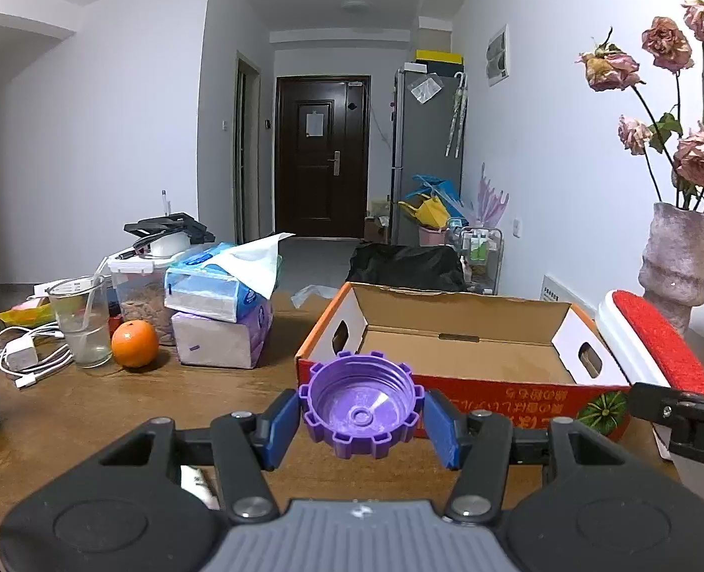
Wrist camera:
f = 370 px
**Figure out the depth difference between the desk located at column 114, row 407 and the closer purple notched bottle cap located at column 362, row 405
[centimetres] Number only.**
18

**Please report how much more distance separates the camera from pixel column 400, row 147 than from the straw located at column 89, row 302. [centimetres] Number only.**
244

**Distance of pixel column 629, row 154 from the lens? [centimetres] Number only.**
86

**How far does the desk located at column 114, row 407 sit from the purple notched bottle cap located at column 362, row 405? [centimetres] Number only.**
33

